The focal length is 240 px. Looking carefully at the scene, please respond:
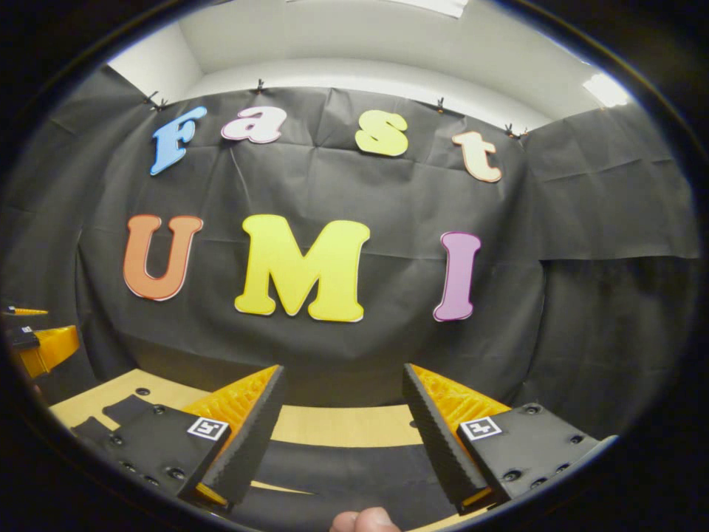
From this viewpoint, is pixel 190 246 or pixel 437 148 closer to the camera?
pixel 190 246

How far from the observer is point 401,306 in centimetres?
66.4

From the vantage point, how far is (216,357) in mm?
567

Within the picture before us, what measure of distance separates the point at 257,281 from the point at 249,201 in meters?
0.27

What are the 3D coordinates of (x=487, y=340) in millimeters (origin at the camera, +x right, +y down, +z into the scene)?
(491, 307, 734)

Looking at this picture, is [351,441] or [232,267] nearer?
[351,441]

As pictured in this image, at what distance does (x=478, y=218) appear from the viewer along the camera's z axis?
74.3cm

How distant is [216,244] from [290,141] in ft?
1.45

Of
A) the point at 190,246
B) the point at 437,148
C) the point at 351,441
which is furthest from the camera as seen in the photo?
the point at 437,148

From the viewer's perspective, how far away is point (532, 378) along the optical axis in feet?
2.22

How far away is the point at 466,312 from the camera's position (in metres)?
0.71

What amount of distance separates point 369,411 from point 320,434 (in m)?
0.20

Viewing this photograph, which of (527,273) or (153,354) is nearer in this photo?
(153,354)

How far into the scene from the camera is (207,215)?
601 mm

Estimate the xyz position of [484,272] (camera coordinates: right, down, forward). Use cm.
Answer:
(45.0, 2.2, 73.5)

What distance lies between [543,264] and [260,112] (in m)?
1.32

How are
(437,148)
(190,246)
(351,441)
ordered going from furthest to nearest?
1. (437,148)
2. (190,246)
3. (351,441)

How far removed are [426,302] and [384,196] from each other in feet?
1.26

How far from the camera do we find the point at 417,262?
2.263 feet

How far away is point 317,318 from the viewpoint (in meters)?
0.62

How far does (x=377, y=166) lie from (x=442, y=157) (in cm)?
27.9

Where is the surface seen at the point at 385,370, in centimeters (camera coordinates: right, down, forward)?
(9.8, 35.8, 65.1)

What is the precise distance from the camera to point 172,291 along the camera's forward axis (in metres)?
0.55
